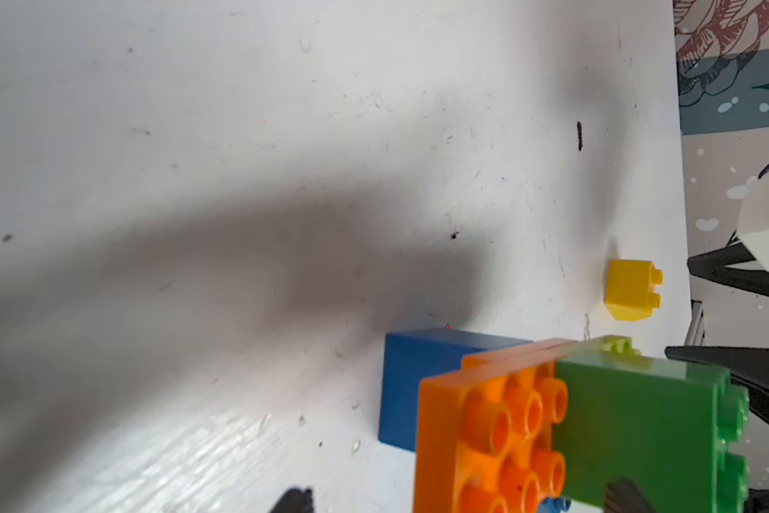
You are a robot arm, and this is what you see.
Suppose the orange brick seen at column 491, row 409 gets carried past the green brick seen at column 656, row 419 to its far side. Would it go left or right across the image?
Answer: Right.
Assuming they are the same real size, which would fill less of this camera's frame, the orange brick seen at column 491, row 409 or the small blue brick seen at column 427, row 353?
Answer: The small blue brick.
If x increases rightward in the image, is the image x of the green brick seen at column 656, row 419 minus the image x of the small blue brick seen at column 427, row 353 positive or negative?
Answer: Positive.
